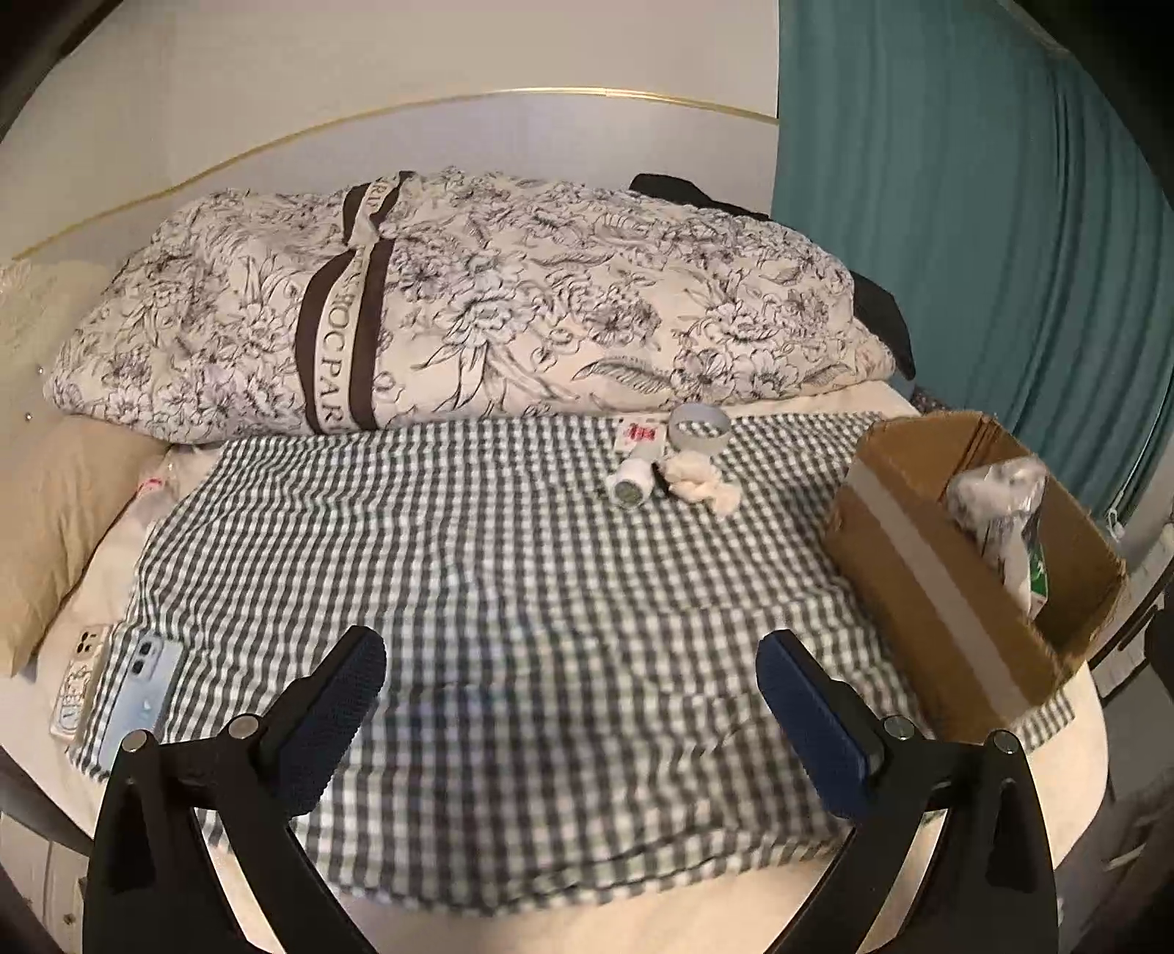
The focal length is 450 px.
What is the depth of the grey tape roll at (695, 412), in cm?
59.3
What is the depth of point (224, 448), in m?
0.538
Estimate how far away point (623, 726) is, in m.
0.293
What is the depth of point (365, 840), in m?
0.213
